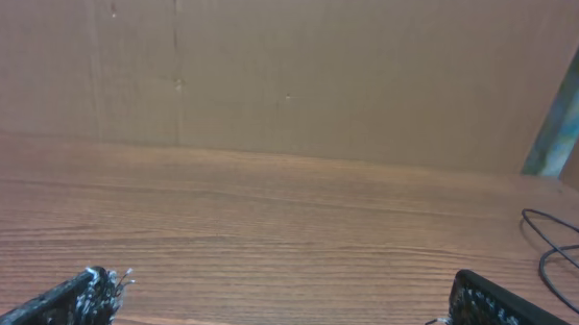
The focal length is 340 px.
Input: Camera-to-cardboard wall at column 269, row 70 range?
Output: The camera is separated from the cardboard wall at column 269, row 70 by 58.1 cm.
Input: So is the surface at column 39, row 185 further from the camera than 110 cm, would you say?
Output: no
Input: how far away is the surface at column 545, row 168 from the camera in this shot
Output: Seen from the camera, the surface at column 545, row 168 lies at a depth of 67.0 cm.
